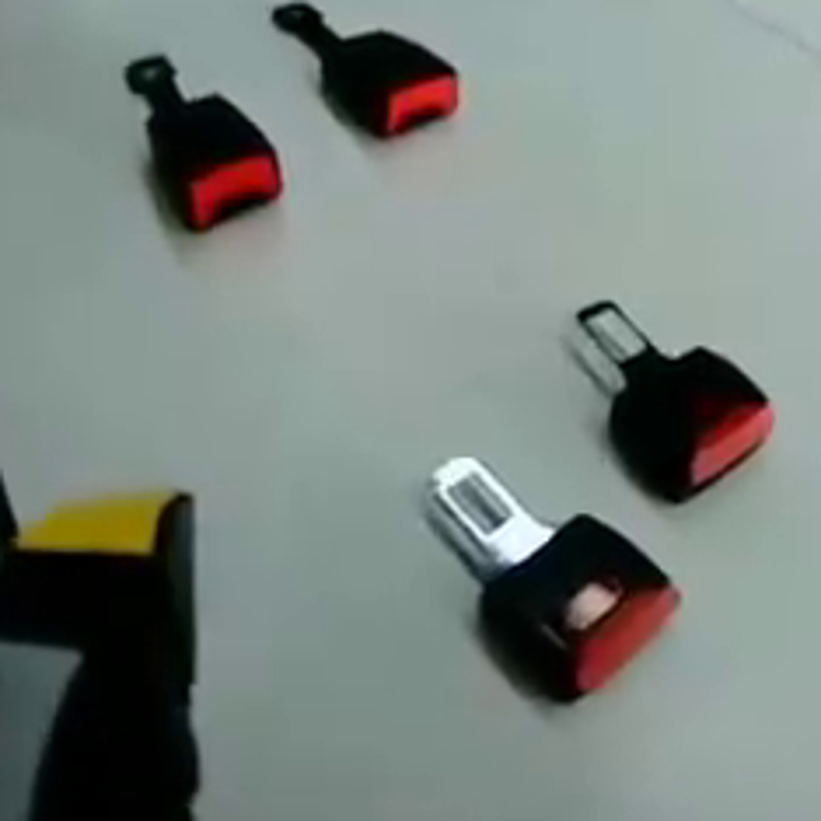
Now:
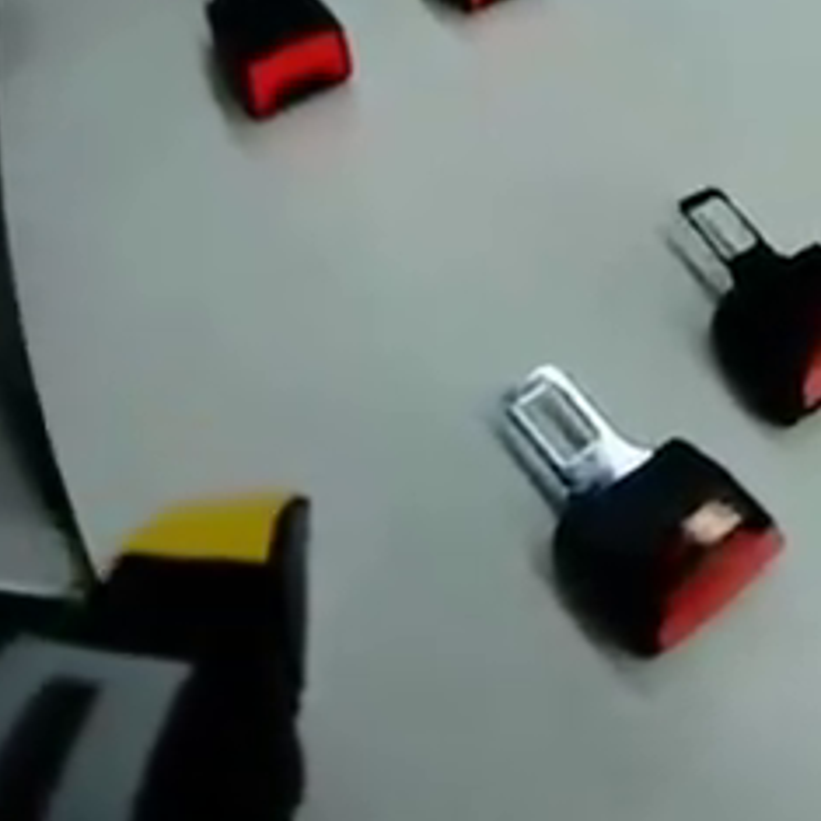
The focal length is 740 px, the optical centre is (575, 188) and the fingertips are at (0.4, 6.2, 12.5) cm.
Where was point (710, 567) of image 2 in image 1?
[618, 622]
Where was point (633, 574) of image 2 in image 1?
[550, 630]
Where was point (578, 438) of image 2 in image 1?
[495, 517]
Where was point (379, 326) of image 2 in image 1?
[313, 422]
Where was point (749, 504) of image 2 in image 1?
[649, 567]
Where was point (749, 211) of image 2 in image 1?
[639, 320]
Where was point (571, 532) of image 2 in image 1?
[494, 598]
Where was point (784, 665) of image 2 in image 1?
[686, 709]
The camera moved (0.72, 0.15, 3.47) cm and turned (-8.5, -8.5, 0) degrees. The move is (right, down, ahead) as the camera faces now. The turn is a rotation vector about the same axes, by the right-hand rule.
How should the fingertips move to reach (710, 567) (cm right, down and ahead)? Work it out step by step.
Same point in image 1: (618, 622)
Lens distortion: too large to triangulate
Depth by eye ~ 16.3 cm
Right of the camera ~ 3.3 cm
Down from the camera ~ 9.3 cm
Offset = (right, down, depth) - fingertips = (3.3, 9.3, 16.3) - (0.4, 6.2, 12.5) = (2.9, 3.1, 3.8) cm
If I closed now, would that point be between the fingertips? no
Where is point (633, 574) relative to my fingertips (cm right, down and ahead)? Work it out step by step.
Same point in image 1: (550, 630)
Lens distortion: too large to triangulate
Depth by eye ~ 16.3 cm
Right of the camera ~ 1.4 cm
Down from the camera ~ 9.4 cm
Offset = (right, down, depth) - fingertips = (1.4, 9.4, 16.3) - (0.4, 6.2, 12.5) = (1.0, 3.2, 3.8) cm
If I closed now, would that point be between the fingertips? no
